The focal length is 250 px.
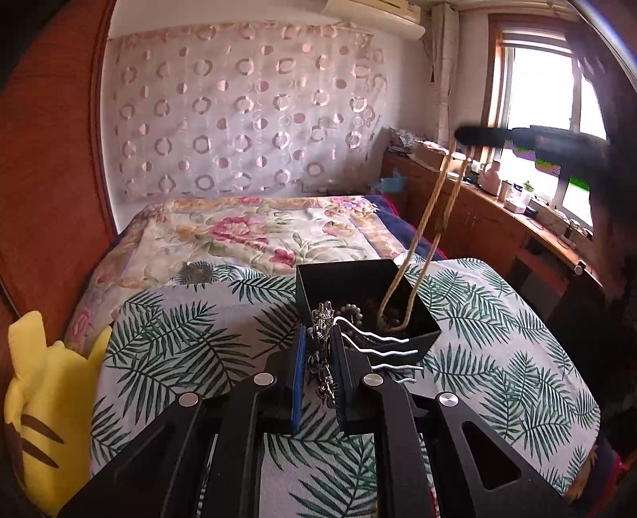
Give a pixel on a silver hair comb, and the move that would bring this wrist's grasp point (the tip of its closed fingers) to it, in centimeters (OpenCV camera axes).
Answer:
[323,319], offset (0.4, -0.8, 0.4)

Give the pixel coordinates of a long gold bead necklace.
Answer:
[430,211]

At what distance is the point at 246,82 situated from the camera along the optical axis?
138.2 centimetres

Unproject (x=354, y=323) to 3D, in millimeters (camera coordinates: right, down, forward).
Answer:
(42, 60, 278)

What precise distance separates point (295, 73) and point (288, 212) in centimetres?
124.1

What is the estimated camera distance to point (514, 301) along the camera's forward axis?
35.4 cm

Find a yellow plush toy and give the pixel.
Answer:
(44, 407)

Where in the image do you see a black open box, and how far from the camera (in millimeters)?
(339, 279), 305 millimeters

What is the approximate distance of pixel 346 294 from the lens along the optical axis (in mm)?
315

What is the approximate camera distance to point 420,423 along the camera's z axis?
63mm

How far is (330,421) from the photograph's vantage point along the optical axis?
7.75 inches

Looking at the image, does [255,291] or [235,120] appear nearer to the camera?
[255,291]

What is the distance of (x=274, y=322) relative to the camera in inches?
11.40

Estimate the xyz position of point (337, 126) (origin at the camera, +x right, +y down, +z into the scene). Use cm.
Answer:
(16.7, -121.0, 179.3)

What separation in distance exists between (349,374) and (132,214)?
7.619 ft

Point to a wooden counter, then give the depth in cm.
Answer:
(518, 223), 98.4 cm

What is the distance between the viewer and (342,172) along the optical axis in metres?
2.05

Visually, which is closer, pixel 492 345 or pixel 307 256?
pixel 492 345

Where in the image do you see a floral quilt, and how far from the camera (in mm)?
[247,235], 1009 mm

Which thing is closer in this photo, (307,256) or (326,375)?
(326,375)

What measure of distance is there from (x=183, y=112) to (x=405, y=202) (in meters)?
1.91

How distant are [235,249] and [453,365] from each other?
2.734ft

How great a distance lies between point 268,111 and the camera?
1.59 meters
